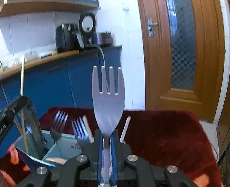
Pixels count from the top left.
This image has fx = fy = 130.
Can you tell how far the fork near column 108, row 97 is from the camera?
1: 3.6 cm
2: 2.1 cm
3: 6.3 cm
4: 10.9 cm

4: 10.9 cm

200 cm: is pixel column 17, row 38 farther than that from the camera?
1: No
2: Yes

1: No

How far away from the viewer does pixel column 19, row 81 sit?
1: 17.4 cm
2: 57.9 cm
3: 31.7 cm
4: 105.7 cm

2: 57.9 cm

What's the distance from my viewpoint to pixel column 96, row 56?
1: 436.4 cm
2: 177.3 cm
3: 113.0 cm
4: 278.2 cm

3: 113.0 cm

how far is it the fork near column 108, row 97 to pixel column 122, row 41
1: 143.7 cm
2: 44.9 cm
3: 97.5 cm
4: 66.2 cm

1: 143.7 cm

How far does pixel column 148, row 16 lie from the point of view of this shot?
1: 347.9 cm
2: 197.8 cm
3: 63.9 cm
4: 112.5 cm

4: 112.5 cm

